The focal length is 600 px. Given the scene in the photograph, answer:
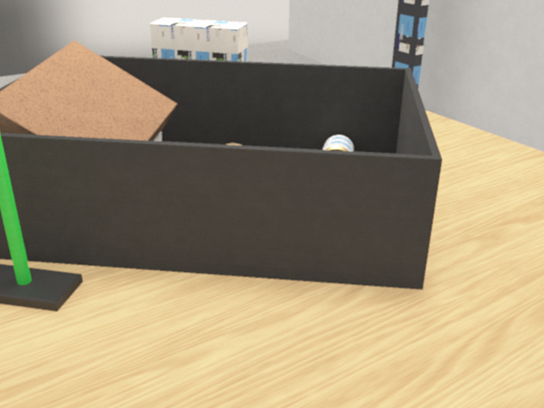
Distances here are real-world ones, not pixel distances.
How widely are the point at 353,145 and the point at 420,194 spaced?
407mm

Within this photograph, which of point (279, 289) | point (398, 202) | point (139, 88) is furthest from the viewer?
point (139, 88)

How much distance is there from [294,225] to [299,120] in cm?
39.1

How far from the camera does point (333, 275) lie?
723mm

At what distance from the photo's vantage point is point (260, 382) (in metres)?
0.58

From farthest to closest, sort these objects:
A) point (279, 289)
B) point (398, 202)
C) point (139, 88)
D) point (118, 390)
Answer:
point (139, 88) > point (279, 289) > point (398, 202) > point (118, 390)

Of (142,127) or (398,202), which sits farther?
(142,127)

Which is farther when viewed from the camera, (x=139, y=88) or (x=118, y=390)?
(x=139, y=88)

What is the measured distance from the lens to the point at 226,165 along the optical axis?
67.5 cm

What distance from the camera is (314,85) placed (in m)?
1.02

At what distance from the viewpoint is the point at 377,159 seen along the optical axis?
2.131ft

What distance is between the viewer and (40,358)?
1.989 feet

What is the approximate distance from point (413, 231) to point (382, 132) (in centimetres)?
39.1

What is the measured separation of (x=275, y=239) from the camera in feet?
2.33

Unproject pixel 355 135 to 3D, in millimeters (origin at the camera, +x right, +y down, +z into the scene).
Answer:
(146, -120, 1049)

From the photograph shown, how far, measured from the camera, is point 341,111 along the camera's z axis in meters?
1.03

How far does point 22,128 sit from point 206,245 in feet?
0.86

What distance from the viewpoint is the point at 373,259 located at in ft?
2.32

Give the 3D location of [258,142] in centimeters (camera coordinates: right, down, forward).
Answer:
(-2.4, -11.1, 107.7)

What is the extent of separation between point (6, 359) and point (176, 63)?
59.2 cm

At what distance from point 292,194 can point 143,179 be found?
0.17m

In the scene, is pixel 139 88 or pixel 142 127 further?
pixel 139 88

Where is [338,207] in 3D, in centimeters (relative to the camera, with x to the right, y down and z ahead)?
(7.6, 0.3, 68.1)
